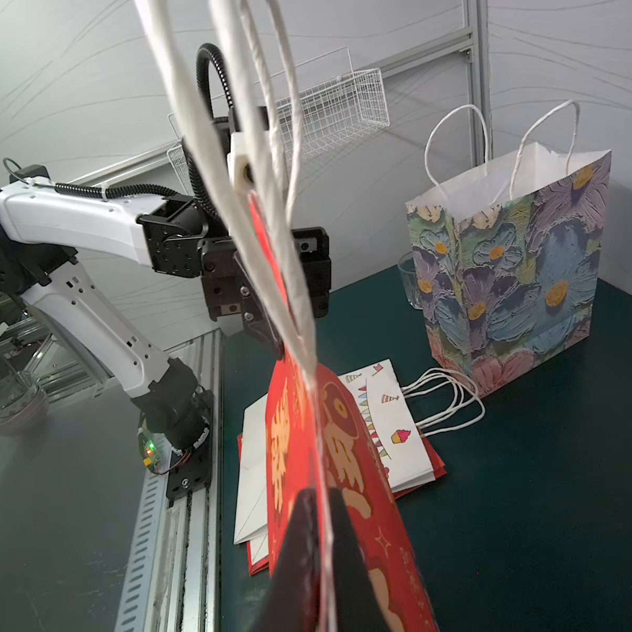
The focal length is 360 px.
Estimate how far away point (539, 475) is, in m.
0.43
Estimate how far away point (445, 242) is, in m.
0.42
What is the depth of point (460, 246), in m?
0.40
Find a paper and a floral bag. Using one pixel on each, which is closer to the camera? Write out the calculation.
Paper: at (251, 501), depth: about 48.7 cm
Floral bag: at (507, 227), depth: about 41.0 cm
Depths: 41.0 < 48.7
Answer: floral bag
